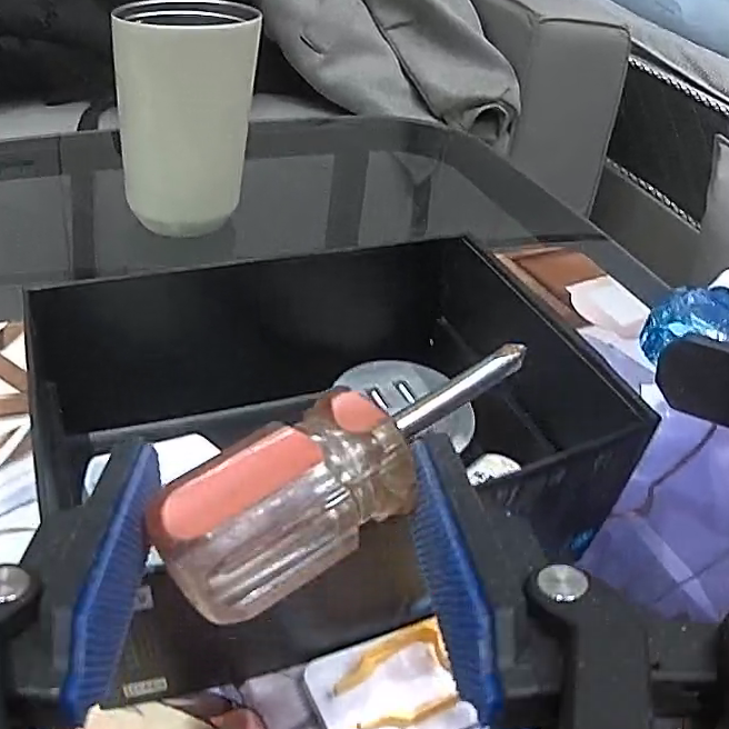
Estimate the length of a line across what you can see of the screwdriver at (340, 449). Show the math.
True size ≈ 2.3 cm
Opposite edges: (313, 406), (383, 518)
Size in the image = √((383 - 313)² + (518 - 406)²) = 132 px
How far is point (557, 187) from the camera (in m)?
0.987
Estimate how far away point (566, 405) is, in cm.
22.1
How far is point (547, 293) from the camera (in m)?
0.376
